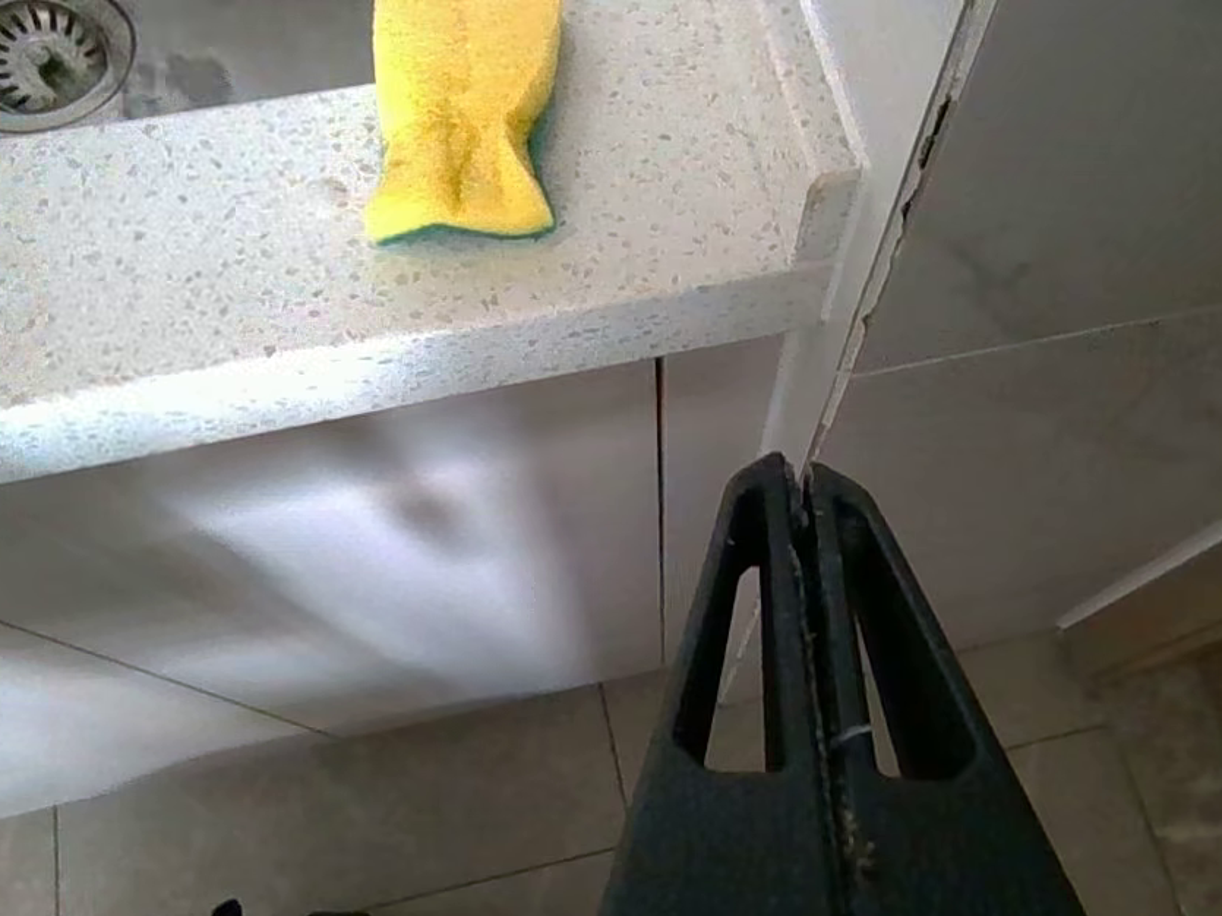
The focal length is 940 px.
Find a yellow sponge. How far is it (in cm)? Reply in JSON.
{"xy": [466, 53], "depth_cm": 30.6}
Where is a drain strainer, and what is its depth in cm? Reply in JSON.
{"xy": [31, 60], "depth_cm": 62.8}
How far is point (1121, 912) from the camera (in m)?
1.149
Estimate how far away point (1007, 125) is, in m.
0.239
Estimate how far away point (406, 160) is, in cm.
29.5
